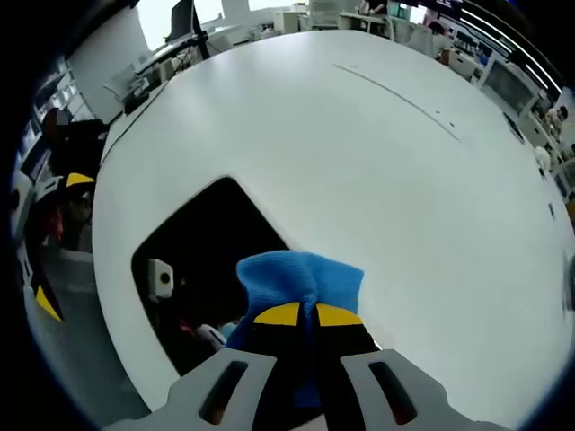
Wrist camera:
Distance, pixel column 290, row 306 to pixel column 191, row 145? [mm] -> 239 millimetres
What's the distance to pixel column 163, row 199 from the camera position? [mm] -> 184 millimetres
Please report the distance between the lens and pixel column 187, row 93. [mm] -> 304 millimetres
